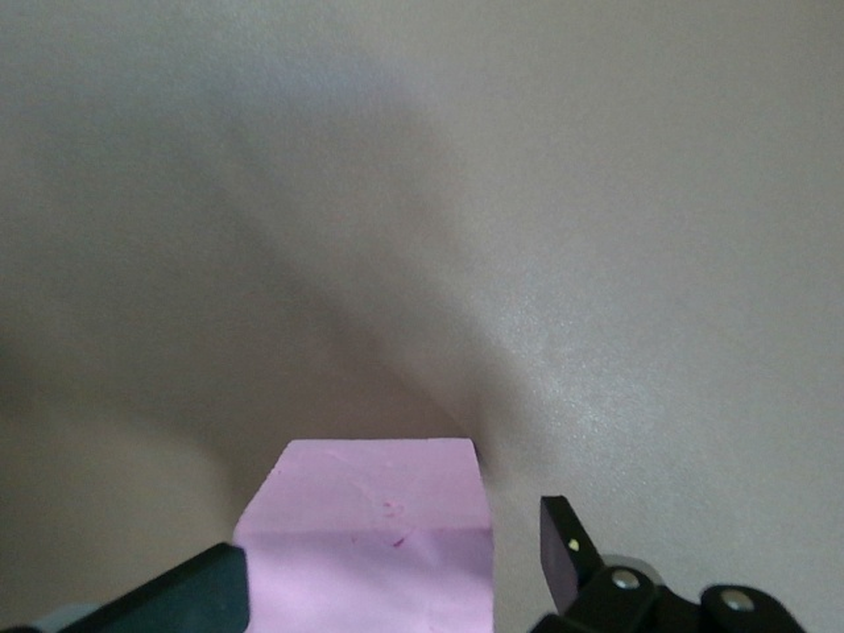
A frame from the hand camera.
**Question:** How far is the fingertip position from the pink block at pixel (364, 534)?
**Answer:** 4.8 cm, roughly.

